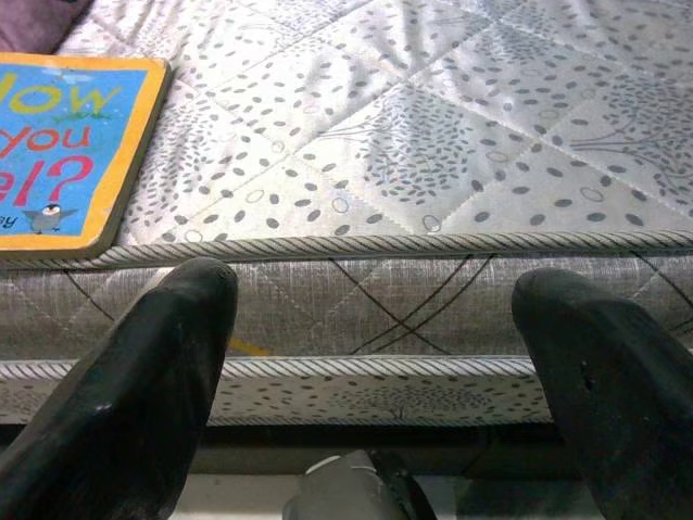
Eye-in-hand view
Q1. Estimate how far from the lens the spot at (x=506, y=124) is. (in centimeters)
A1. In camera coordinates, the spot at (x=506, y=124) has a depth of 25.8 centimeters.

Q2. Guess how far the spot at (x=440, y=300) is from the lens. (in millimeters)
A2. From where the picture was taken, the spot at (x=440, y=300) is about 218 millimeters away.

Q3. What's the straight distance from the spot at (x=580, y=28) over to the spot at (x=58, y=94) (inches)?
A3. The actual distance between the spot at (x=580, y=28) and the spot at (x=58, y=94) is close to 14.3 inches.

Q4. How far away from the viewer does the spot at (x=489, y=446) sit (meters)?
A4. In camera coordinates, the spot at (x=489, y=446) has a depth of 0.395 meters.

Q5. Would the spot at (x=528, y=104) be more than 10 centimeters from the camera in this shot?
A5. Yep

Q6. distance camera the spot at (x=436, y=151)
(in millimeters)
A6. The estimated depth of the spot at (x=436, y=151) from the camera is 250 millimeters.

